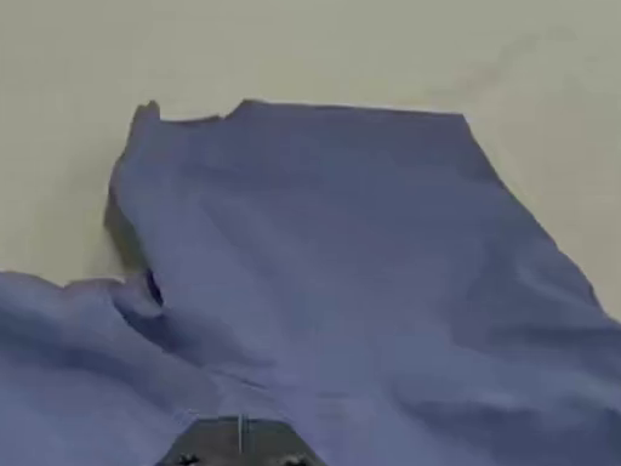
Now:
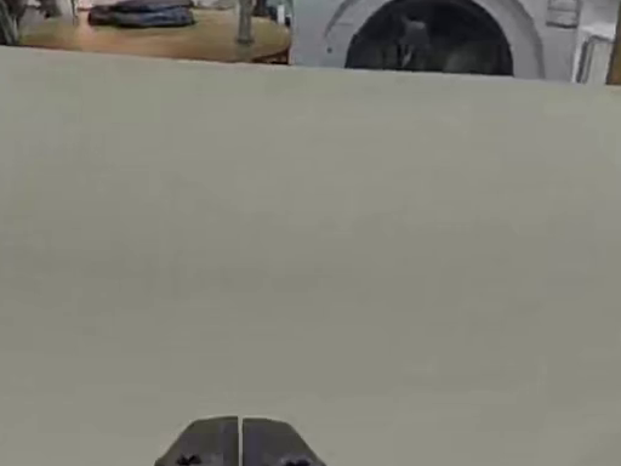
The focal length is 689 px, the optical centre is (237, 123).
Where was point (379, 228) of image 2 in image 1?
[167, 6]
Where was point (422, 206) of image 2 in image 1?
out of view
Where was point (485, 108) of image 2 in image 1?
out of view
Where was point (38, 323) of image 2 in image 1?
out of view
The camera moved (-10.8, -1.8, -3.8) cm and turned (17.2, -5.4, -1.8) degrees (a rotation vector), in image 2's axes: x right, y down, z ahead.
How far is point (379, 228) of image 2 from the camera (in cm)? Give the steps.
Match in image 1: (167, 6)
Lens distortion: small
Without the rotation = (167, 6) rotated by (-17.2, 5.4, 1.8) degrees = (233, 214)
Parallax in x = 233 - 379 = -146 px
Pixels from centre = 233 - 237 = -4 px
Depth = (focal length · move right - pixels from centre · move ahead) / parallax = (689 · (-10.8) - (-4) · (-3.8)) / (-146) = (-7441.2 - 15.2) / (-146) = -7456.4 / (-146) = 51.1 cm
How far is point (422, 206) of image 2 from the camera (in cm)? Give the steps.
Match in image 1: out of view, so can't triangulate
Depth by eye ≈ 53.9 cm
